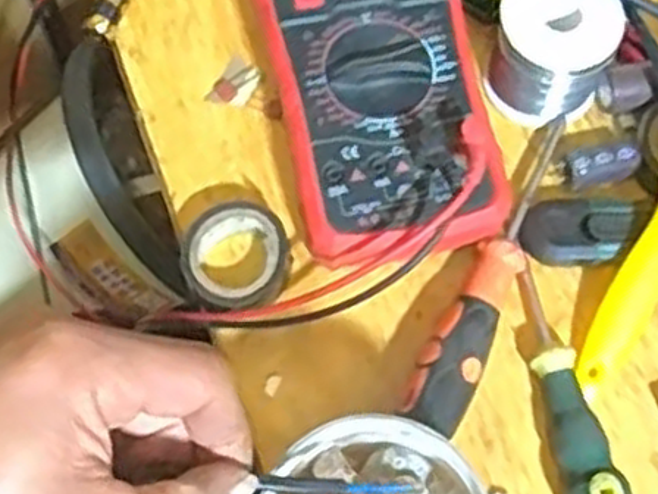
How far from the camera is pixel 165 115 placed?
18.38 inches

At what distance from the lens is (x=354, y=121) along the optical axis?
41.8 cm

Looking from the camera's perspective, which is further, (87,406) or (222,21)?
(222,21)

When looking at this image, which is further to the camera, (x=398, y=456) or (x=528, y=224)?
(x=528, y=224)

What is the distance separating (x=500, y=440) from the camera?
1.326 ft

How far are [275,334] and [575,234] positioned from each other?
0.447ft

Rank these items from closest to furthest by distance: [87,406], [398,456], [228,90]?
[87,406] < [398,456] < [228,90]

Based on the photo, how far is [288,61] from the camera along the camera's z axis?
427mm

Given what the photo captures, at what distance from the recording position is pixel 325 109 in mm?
419

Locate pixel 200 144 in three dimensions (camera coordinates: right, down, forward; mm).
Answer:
(-59, -47, 461)

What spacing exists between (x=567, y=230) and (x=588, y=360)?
57 millimetres

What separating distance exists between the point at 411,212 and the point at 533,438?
0.348 feet

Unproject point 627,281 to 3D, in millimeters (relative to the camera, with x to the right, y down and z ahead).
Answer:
(126, 15, 414)

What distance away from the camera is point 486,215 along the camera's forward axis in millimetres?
412

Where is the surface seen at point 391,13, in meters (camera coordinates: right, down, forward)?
(0.027, -0.101, 0.434)

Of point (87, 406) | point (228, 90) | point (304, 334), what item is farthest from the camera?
point (228, 90)

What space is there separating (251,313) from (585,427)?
14.2cm

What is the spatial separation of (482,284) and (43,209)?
0.431 m

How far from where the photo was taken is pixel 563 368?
15.75 inches

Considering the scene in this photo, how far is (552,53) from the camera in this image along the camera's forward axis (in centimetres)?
43.2

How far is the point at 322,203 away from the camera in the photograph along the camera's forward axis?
408 millimetres

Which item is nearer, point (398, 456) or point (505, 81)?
point (398, 456)

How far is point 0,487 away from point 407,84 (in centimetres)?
23.9
